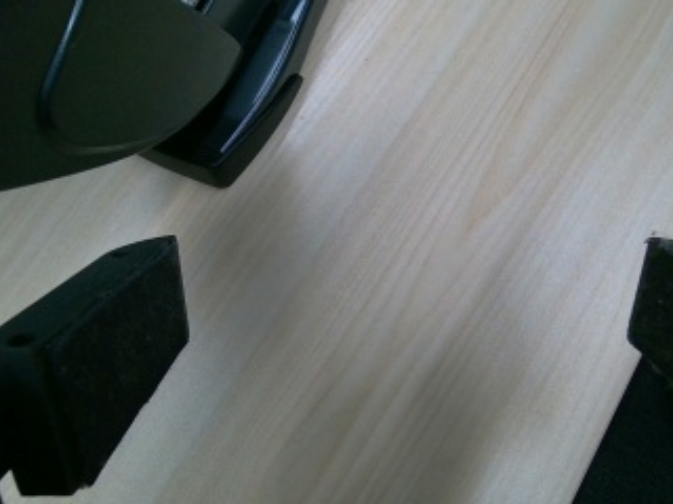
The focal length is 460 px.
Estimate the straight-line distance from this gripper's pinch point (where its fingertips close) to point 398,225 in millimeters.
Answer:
48

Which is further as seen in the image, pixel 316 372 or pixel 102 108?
pixel 316 372

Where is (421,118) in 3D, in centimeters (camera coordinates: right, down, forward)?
(3.2, -4.9, 16.6)

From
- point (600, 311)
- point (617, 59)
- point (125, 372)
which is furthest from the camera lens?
point (617, 59)

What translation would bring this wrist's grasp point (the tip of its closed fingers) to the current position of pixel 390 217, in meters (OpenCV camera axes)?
(-0.001, -0.014, 0.047)

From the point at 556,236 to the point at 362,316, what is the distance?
7.1cm

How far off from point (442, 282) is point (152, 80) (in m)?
0.10

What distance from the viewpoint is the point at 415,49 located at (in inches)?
6.82

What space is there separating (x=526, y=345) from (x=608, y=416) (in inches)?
1.28

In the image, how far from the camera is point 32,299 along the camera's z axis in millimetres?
164

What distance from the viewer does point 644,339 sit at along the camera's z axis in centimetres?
8.5

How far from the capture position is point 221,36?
0.13 meters

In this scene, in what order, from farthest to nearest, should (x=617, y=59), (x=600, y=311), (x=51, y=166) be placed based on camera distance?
(x=617, y=59) > (x=600, y=311) > (x=51, y=166)

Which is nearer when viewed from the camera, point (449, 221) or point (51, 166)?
point (51, 166)

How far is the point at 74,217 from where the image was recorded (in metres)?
0.17

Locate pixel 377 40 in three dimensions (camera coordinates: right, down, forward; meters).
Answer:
(0.016, -0.082, 0.176)

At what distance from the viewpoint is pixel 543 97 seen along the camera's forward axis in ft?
0.53

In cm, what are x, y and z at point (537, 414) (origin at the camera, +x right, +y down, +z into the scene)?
(6.3, 5.1, 13.7)

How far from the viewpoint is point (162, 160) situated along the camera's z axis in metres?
0.16

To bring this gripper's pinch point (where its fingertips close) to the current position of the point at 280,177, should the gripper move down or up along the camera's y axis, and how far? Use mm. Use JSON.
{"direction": "up", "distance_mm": 29}

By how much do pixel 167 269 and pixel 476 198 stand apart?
0.11 meters

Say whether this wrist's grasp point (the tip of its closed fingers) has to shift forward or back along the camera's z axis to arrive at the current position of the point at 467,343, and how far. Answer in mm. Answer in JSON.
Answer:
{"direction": "forward", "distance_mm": 34}

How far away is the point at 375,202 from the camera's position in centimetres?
16.0

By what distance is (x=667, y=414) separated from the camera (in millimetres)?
145

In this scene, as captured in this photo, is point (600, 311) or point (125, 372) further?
point (600, 311)

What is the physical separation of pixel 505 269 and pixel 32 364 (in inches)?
5.12

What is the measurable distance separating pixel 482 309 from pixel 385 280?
0.03 m
